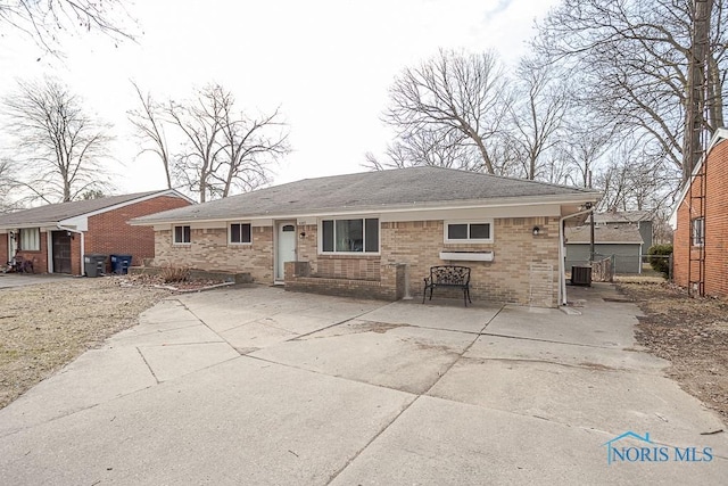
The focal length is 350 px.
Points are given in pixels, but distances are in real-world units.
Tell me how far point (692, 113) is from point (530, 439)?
15144mm

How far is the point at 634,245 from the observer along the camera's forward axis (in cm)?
2825

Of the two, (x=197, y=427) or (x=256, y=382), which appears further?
(x=256, y=382)

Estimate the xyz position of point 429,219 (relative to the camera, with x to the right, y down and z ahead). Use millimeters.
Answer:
(1771, -647, 9602)

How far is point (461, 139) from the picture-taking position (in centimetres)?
2528

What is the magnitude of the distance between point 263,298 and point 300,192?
5573mm

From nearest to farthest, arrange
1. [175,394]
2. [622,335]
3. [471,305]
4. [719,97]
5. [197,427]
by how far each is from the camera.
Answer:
1. [197,427]
2. [175,394]
3. [622,335]
4. [471,305]
5. [719,97]

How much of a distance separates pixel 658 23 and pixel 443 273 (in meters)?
13.0

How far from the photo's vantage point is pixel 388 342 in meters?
5.68

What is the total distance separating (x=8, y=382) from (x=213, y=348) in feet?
7.39

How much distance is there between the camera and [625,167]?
52.2 ft

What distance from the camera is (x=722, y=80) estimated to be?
40.8 ft

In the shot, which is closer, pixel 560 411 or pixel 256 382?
pixel 560 411

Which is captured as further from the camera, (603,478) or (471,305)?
(471,305)

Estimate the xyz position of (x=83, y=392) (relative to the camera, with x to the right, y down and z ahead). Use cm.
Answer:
(-309, 164, 391)

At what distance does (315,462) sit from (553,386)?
2775 mm

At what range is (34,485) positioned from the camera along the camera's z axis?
7.75ft

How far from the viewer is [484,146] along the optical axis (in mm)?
25094

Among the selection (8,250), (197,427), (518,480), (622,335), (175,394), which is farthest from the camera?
(8,250)

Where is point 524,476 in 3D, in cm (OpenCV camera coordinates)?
(108, 157, 238)

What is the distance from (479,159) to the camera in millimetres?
26188

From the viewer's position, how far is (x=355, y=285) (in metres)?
9.94

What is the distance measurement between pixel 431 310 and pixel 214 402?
18.0 feet
